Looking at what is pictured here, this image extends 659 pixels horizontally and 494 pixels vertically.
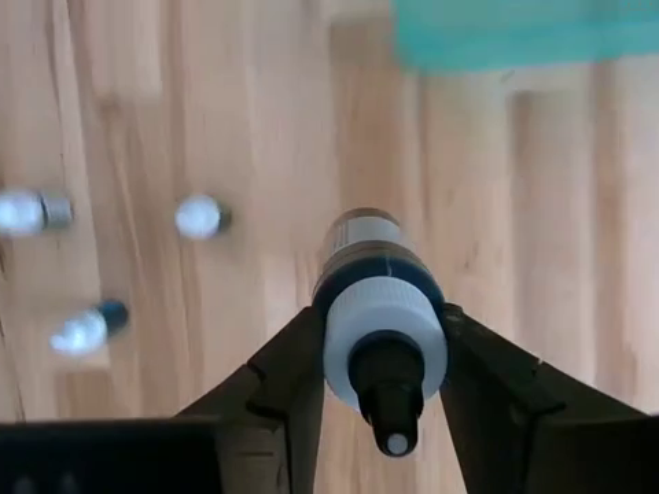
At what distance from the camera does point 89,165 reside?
23.5 centimetres

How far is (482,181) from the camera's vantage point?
0.233 meters

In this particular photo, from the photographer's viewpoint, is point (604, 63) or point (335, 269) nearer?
point (335, 269)

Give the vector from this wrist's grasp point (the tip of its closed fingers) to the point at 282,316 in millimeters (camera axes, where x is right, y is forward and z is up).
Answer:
(-39, 138, -19)

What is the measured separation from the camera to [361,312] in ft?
0.296

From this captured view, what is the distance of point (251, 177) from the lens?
237mm

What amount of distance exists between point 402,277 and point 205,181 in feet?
0.533

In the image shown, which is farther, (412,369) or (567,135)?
(567,135)

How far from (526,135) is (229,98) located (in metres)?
0.156

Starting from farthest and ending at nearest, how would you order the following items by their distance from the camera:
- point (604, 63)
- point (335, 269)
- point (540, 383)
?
1. point (604, 63)
2. point (335, 269)
3. point (540, 383)

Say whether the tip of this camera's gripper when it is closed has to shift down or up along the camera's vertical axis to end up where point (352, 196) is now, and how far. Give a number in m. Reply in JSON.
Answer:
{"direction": "up", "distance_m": 0.046}

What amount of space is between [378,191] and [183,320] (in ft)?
0.424

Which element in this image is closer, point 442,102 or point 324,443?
point 442,102

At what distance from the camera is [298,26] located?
228 millimetres

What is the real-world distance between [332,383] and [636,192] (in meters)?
0.224

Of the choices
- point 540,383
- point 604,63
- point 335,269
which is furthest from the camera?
point 604,63

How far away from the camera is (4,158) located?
0.772 ft

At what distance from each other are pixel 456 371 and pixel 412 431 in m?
0.016

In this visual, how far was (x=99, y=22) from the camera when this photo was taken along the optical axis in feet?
0.750

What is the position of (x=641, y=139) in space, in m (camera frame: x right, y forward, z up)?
(0.166, 0.230, 0.057)

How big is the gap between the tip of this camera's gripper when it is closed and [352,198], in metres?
0.137

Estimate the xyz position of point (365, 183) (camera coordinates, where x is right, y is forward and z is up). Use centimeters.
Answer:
(2.0, 23.7, 3.4)

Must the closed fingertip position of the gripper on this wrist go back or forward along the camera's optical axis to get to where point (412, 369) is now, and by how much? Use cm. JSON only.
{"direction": "back", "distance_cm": 2.6}

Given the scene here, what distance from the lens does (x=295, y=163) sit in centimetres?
23.6

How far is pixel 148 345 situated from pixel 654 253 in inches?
11.16

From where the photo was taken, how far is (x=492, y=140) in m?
0.231

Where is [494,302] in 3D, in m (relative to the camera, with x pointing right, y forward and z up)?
(0.090, 0.240, -0.030)
